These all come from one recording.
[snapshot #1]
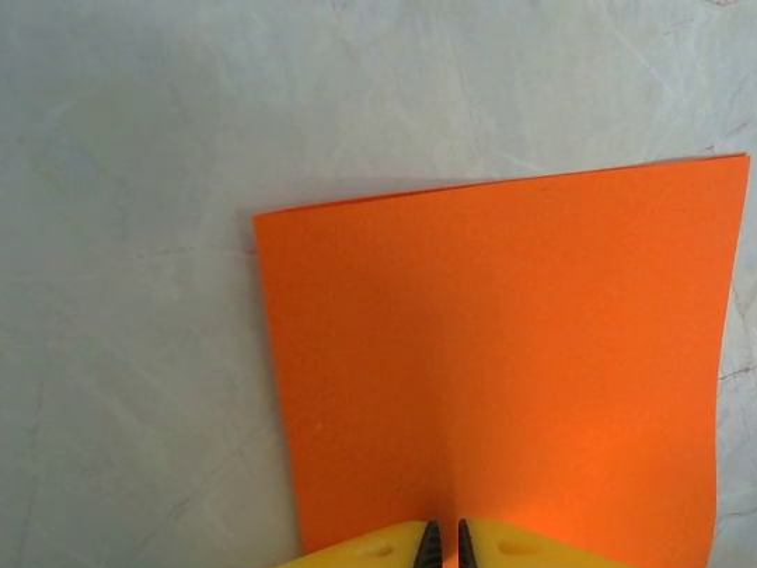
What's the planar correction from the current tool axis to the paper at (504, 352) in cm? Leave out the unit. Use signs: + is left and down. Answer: -1.0, -3.2
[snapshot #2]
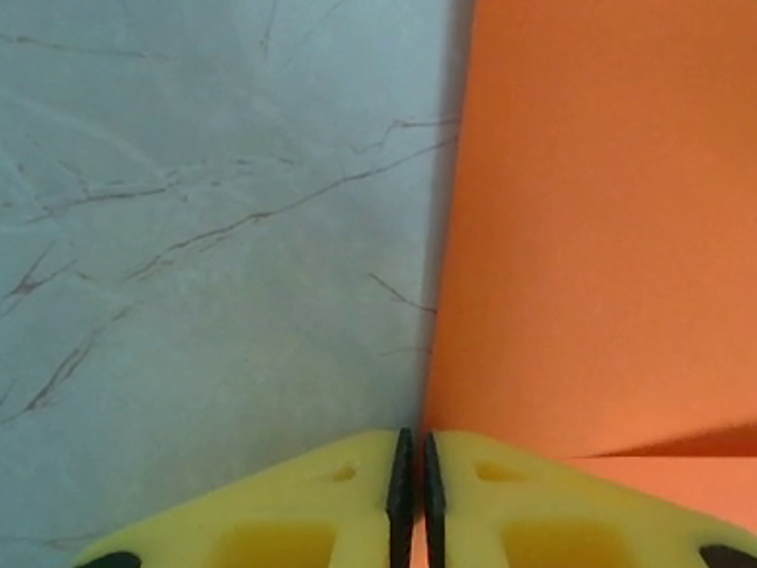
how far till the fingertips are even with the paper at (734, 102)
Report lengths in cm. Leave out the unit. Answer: 2.3
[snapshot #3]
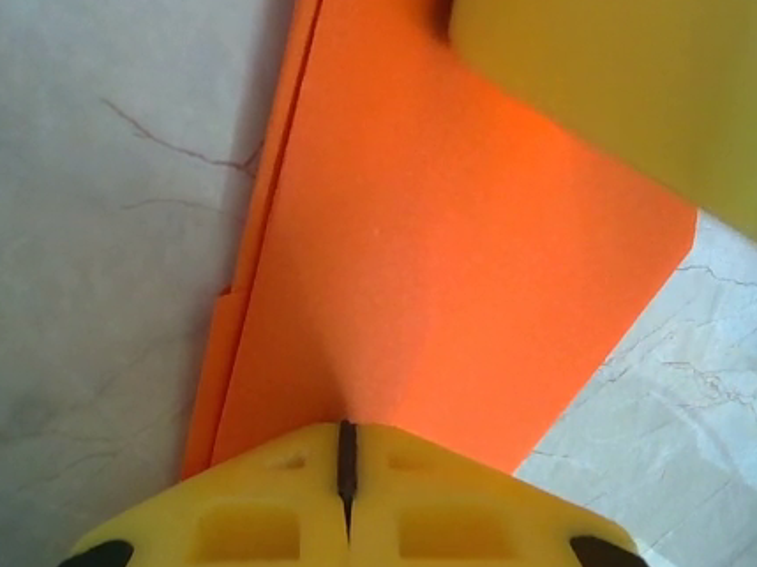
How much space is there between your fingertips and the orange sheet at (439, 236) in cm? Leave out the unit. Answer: 3.3
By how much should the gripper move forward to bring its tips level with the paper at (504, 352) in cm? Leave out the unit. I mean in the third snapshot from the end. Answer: 1.0
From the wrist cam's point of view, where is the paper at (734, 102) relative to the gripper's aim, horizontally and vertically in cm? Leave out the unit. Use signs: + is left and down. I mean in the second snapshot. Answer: -4.0, -3.9
